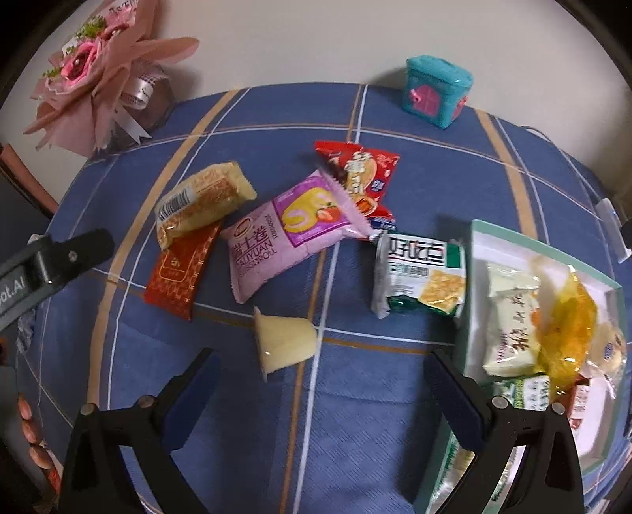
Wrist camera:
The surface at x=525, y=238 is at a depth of 15.2 centimetres.
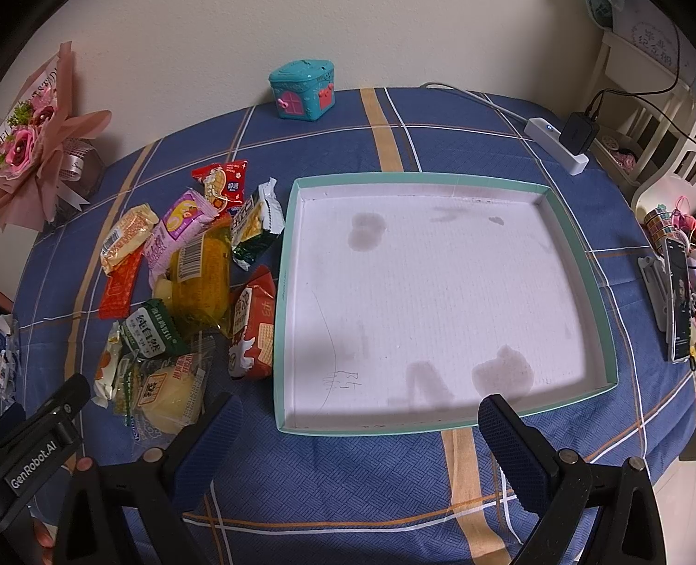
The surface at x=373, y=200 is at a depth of 28.5 centimetres.
